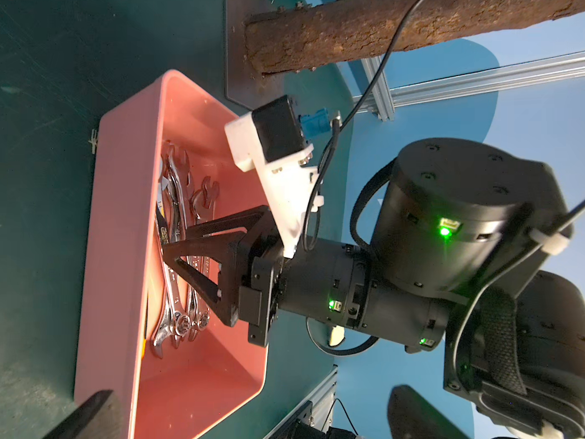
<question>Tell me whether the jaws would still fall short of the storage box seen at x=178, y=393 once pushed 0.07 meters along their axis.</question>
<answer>yes</answer>
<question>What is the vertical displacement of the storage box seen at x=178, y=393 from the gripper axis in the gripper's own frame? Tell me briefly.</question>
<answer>Looks like 0.152 meters down.</answer>
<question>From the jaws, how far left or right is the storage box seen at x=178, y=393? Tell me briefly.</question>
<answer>0.069 meters left, roughly.</answer>
